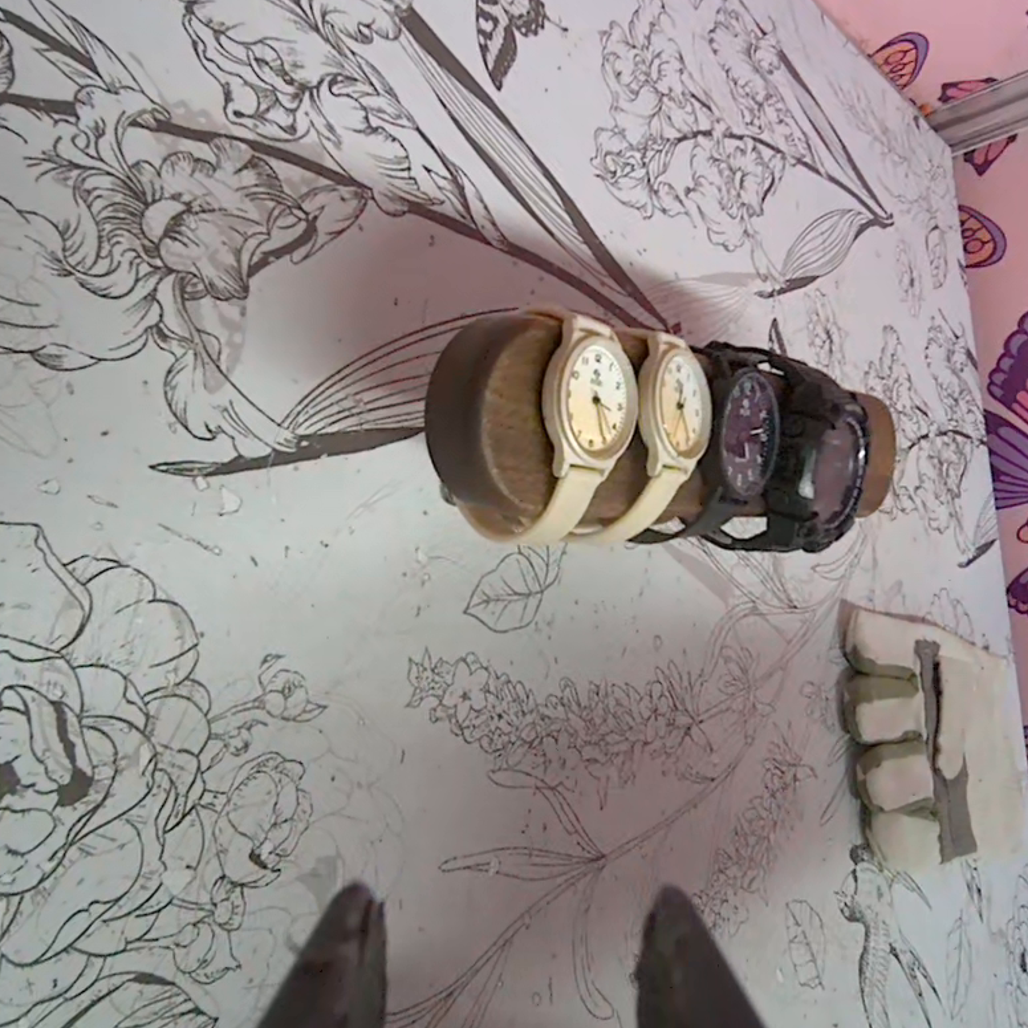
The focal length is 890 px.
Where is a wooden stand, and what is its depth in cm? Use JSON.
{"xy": [486, 384], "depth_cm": 21.5}
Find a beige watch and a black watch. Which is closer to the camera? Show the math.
Beige watch: pixel (671, 372), depth ≈ 25.5 cm
Black watch: pixel (734, 466), depth ≈ 28.6 cm
Comparison: 25.5 < 28.6
Closer to the camera: beige watch
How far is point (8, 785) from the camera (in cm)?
20.4
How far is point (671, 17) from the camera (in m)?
0.484
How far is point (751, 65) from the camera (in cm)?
54.6
